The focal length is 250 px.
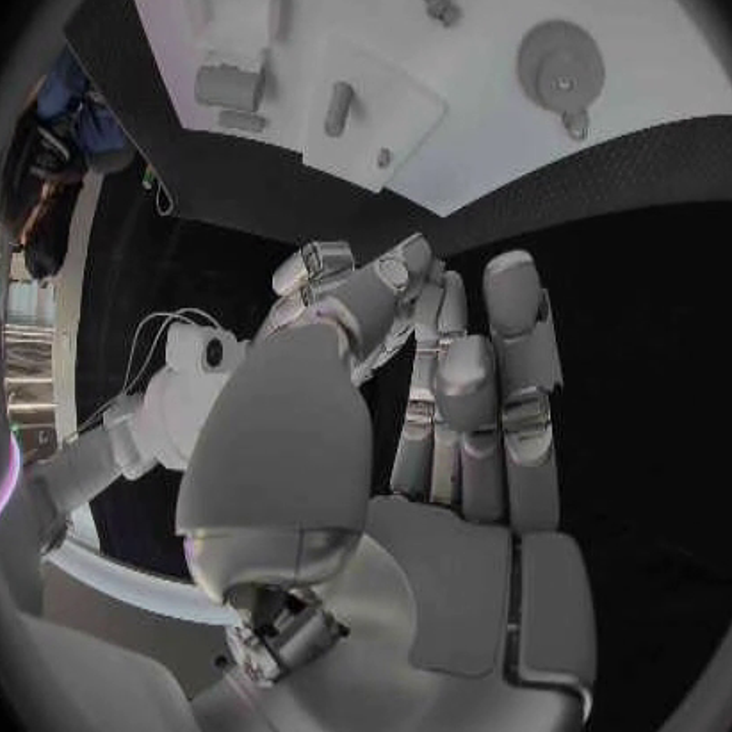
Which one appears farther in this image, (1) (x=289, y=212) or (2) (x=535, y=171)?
(1) (x=289, y=212)

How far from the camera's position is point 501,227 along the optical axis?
304mm

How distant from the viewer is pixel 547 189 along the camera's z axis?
19.5 centimetres

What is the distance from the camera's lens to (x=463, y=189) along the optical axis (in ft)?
0.82

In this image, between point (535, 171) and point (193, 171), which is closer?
point (535, 171)

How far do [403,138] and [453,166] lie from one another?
0.220 ft

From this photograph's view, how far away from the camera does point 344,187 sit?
0.32 m

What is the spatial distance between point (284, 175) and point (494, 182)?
29.4 centimetres

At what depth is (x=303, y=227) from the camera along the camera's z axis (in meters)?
0.48

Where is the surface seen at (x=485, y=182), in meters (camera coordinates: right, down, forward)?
(0.136, -0.171, 0.223)

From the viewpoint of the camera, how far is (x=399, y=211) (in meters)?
0.35

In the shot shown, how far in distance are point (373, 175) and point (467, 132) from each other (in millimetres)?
119

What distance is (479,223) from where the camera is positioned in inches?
12.45

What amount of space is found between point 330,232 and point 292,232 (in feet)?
0.32

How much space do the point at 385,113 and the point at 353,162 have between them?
0.258 feet

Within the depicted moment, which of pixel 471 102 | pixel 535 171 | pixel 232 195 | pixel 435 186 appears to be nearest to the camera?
pixel 471 102

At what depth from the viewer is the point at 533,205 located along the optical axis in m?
0.23

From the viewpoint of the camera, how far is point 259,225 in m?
0.49

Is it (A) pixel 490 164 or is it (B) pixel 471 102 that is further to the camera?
(A) pixel 490 164

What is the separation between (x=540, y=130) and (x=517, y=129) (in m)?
0.02

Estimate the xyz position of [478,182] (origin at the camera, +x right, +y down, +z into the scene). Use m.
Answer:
(0.129, -0.172, 0.227)

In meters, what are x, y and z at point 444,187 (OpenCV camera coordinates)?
(0.098, -0.182, 0.261)

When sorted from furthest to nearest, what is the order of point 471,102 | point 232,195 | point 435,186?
point 232,195, point 435,186, point 471,102
